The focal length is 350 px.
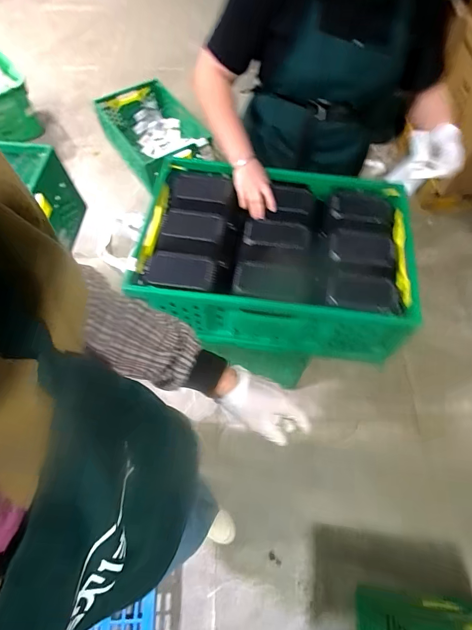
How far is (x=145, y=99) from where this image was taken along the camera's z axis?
2.201 meters

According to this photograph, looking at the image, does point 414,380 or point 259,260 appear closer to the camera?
point 259,260

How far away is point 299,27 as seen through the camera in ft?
2.290

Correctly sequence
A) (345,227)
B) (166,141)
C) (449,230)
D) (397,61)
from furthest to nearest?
(166,141), (449,230), (345,227), (397,61)

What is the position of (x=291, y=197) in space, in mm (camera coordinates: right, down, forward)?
(141, -293, 869)

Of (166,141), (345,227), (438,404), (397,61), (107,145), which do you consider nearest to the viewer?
(397,61)

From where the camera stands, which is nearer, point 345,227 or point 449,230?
point 345,227

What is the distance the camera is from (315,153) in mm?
872

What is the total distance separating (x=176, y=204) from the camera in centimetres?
86.0

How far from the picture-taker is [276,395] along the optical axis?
17.64 inches

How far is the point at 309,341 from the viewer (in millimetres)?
792

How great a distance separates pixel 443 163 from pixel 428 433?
1087 mm

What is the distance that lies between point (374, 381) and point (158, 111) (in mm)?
2035

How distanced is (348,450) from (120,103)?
2.350 metres

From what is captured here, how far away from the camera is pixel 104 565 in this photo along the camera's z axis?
0.287m

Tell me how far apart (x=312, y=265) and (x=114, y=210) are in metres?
1.603

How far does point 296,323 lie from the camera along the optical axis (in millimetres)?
735

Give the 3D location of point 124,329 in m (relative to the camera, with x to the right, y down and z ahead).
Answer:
(-0.127, 0.017, 0.405)

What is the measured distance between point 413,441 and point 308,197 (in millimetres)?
1077

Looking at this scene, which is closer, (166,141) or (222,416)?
(222,416)

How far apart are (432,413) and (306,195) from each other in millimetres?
1128

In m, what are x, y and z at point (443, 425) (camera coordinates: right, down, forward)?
(0.870, 0.462, 1.405)

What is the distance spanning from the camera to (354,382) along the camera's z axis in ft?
4.857
